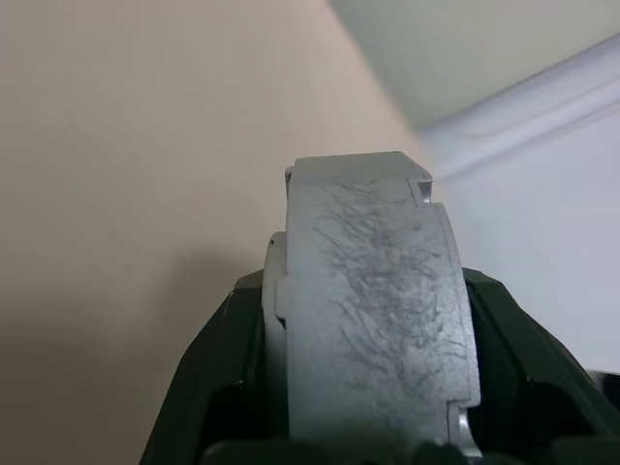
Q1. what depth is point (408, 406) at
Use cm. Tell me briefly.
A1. The camera sees point (408, 406) at a depth of 6.0 centimetres.

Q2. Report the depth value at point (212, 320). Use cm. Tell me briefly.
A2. The distance from the camera to point (212, 320) is 7.4 centimetres.

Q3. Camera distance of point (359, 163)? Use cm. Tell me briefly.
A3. Point (359, 163) has a depth from the camera of 9.0 centimetres.

